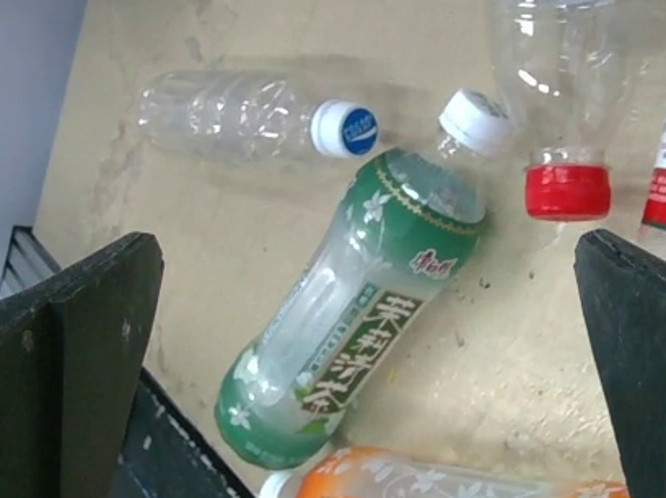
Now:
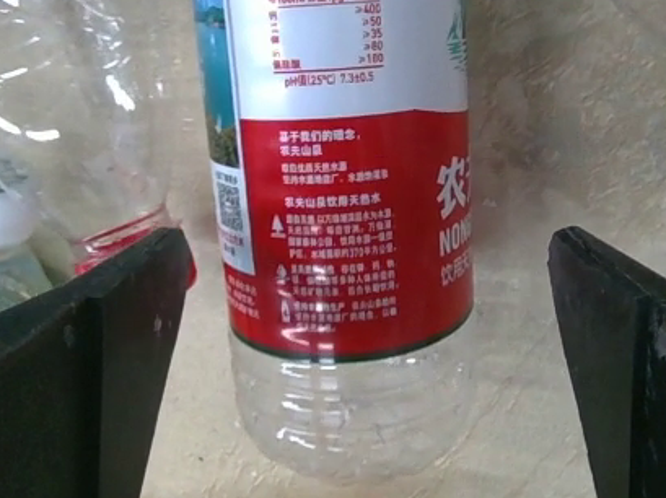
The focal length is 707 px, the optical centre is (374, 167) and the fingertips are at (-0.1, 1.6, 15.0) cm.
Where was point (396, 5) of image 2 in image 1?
out of view
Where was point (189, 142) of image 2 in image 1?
[629, 129]
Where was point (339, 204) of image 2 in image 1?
out of view
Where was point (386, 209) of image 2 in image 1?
out of view
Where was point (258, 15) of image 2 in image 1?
out of view
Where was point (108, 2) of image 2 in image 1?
[612, 16]
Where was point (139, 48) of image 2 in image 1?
[620, 53]
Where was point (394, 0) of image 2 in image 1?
out of view
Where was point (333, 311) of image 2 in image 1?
out of view
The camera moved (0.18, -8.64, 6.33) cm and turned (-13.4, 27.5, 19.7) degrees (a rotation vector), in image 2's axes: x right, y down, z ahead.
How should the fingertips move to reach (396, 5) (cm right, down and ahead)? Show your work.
In image 1: out of view, so can't triangulate
Depth: about 13.9 cm
Right of the camera = (x - centre x) * depth / focal length = (396 - 374) * 13.9 / 707 = 0.4 cm
Down from the camera = (y - centre y) * depth / focal length = (5 - 167) * 13.9 / 707 = -3.2 cm
Offset = (right, down, depth) - fingertips = (0.4, -3.2, 13.9) - (-0.1, 1.6, 15.0) = (0.5, -4.8, -1.1) cm
Would closing now pinch that exact spot? no
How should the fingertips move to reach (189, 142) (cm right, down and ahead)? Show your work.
In image 1: (629, 129)
Lens distortion: small
With the camera's turn undone = (629, 129) rotated by (13.4, -27.5, -19.7) degrees = (231, -63)
Disparity in y = -63 - 142 = -205 px
Pixels from centre = -63 - 167 = -230 px
Depth = (focal length * move down - pixels from centre * move ahead) / disparity = (707 * (-8.64) - (-230) * 6.33) / (-205) = (-6108.48 - (-1455.9)) / (-205) = -4652.58 / (-205) = 22.7 cm
Right of the camera = (x - centre x) * depth / focal length = (189 - 374) * 22.7 / 707 = -5.9 cm
Down from the camera = (y - centre y) * depth / focal length = (142 - 167) * 22.7 / 707 = -0.8 cm
Offset = (right, down, depth) - fingertips = (-5.9, -0.8, 22.7) - (-0.1, 1.6, 15.0) = (-5.8, -2.4, 7.7) cm
Would closing now pinch that exact spot? no
